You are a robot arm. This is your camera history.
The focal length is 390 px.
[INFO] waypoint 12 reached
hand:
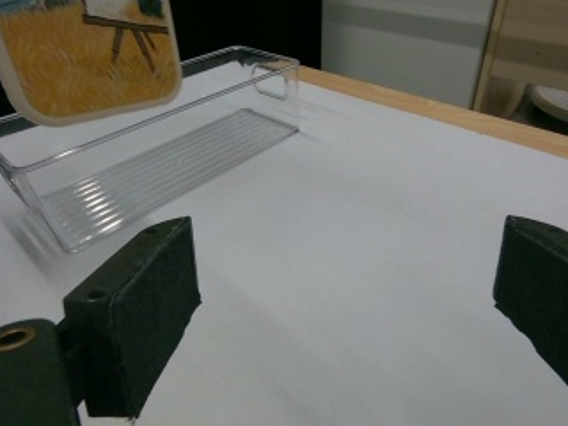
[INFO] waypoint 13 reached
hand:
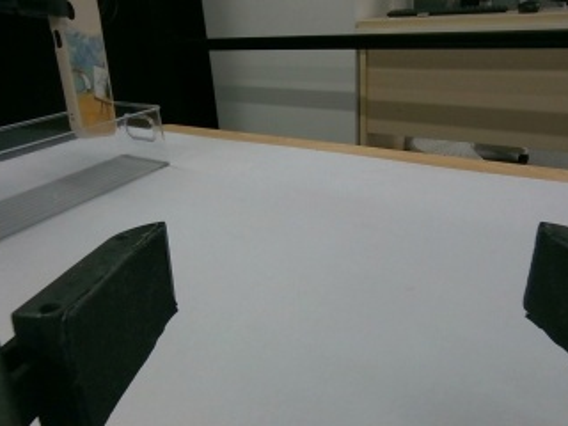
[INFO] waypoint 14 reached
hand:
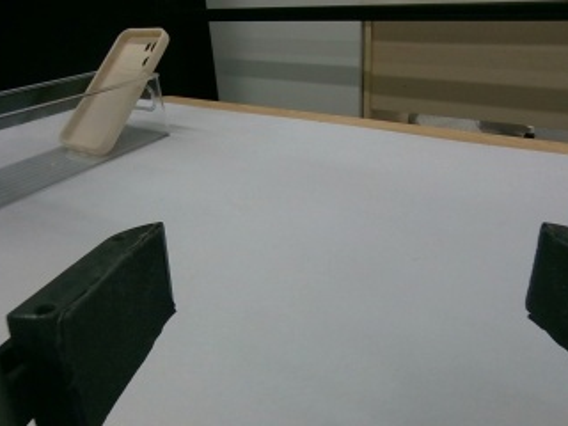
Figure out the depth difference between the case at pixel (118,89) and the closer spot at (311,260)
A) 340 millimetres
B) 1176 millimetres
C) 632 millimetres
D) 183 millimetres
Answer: D
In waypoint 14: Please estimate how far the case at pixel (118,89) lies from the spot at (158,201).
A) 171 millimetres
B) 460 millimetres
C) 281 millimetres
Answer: A
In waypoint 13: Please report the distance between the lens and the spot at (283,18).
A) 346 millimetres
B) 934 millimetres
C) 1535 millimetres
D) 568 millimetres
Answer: C
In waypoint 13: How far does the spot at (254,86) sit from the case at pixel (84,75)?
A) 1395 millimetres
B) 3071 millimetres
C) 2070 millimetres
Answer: A
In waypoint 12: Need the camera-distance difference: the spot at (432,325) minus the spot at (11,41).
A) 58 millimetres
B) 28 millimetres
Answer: A
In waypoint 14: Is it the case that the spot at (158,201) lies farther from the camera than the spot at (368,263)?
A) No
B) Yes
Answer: B
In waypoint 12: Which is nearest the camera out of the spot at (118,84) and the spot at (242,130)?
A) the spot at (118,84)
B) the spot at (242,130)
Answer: A
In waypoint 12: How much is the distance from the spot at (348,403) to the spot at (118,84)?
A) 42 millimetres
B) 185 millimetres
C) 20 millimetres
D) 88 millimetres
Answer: B
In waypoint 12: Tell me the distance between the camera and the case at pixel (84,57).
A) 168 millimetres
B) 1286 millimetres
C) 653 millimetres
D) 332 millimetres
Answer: A
